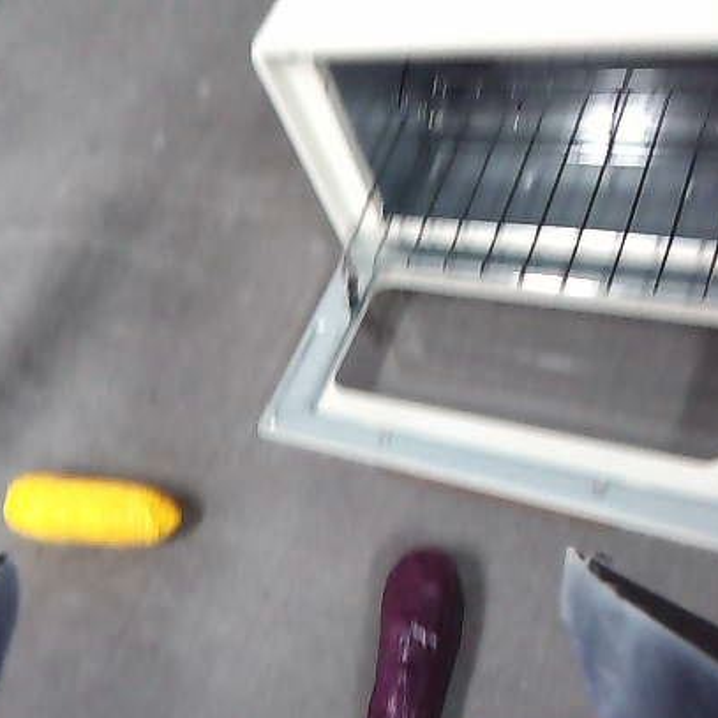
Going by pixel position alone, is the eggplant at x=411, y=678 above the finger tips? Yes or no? no
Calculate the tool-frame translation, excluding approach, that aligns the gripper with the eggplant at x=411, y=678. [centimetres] right: 5.6 centimetres and down: 19.1 centimetres
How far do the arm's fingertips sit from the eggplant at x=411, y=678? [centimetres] 28.8 centimetres
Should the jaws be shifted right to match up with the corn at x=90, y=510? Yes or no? no
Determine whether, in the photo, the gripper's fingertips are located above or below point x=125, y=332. below
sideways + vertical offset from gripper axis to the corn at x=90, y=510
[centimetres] left: 13.4 centimetres and down: 16.5 centimetres
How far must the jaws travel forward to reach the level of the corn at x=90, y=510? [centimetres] 33.8 centimetres
